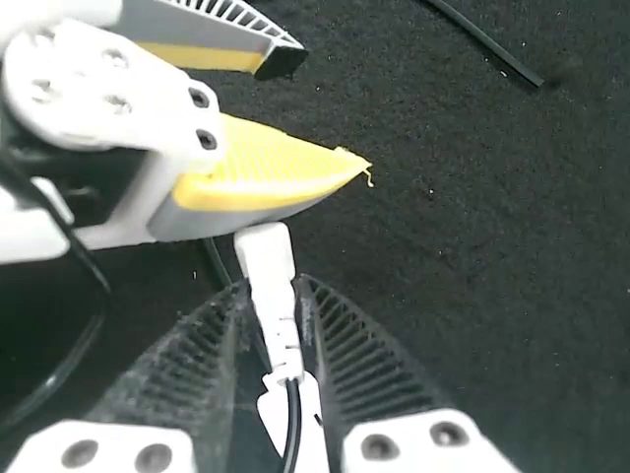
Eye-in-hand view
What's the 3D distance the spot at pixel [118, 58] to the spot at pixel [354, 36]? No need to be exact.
I'd say 18cm.

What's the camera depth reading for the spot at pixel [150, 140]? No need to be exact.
The depth is 8cm.

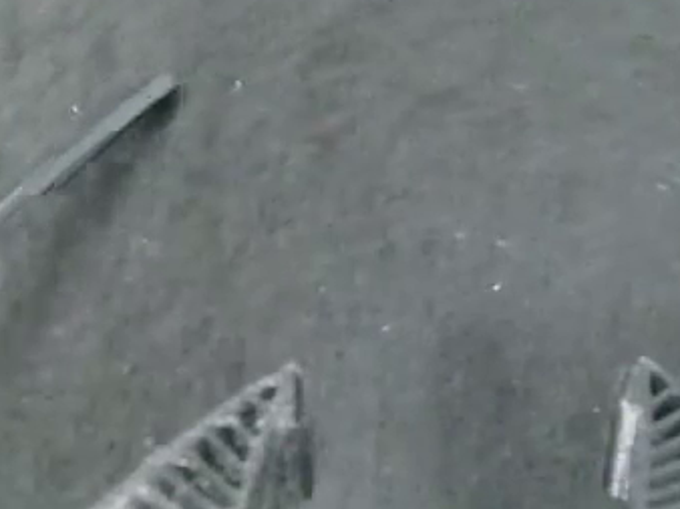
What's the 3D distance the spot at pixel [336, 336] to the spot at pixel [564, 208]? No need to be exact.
I'd say 5cm.

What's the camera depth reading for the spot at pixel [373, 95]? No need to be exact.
The depth is 17cm.

